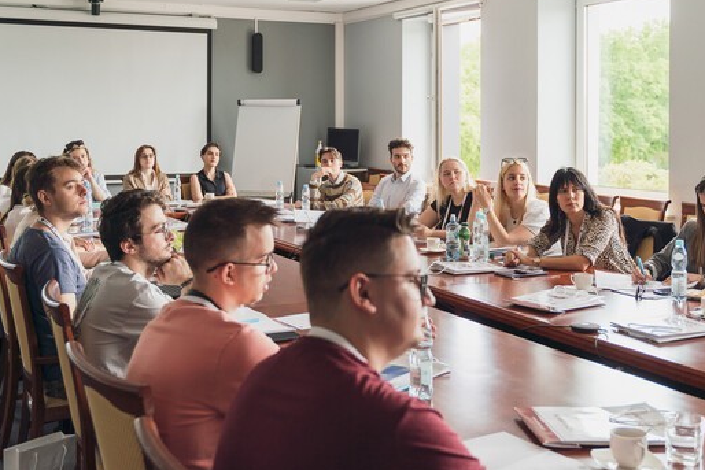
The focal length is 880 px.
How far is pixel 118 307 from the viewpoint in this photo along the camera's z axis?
2.57m

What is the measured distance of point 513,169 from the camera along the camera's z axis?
5.11 meters

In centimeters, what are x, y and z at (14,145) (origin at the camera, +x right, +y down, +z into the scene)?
(-332, -87, 874)

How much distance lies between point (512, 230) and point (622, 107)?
92.7 inches

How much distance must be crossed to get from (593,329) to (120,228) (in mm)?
1521

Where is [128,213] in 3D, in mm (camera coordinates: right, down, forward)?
(-675, -66, 2677)

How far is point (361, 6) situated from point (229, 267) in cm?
807

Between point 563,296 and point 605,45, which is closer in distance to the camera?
point 563,296

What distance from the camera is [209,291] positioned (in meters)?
1.97

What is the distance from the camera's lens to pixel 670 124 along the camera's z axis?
6.20 m

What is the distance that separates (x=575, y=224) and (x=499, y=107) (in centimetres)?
355

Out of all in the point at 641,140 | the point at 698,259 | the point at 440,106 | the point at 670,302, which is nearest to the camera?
the point at 670,302

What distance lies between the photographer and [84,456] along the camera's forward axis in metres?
2.35

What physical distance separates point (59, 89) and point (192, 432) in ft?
25.9

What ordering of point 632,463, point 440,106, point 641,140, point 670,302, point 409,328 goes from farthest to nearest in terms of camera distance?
1. point 440,106
2. point 641,140
3. point 670,302
4. point 632,463
5. point 409,328

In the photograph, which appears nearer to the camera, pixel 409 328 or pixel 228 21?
pixel 409 328

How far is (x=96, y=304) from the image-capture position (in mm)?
2562

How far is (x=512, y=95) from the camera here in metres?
7.61

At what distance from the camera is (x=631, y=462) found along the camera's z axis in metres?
1.66

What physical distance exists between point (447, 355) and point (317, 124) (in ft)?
25.8

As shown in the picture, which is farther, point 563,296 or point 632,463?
point 563,296

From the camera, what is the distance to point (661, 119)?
6.53 m

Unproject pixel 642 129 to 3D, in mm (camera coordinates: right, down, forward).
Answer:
(2232, -812, 6763)
